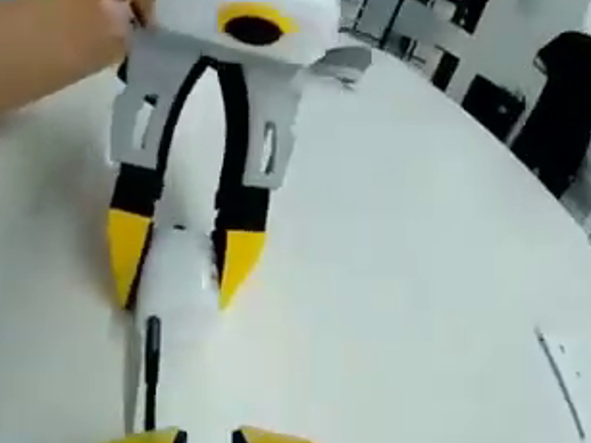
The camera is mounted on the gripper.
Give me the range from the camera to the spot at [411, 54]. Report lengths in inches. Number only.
254.5

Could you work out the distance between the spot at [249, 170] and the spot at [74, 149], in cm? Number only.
17.5

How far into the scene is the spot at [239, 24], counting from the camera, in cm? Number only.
13.1

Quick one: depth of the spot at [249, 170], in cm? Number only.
19.6

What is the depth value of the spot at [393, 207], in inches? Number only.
16.6

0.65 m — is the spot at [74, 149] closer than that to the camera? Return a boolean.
true

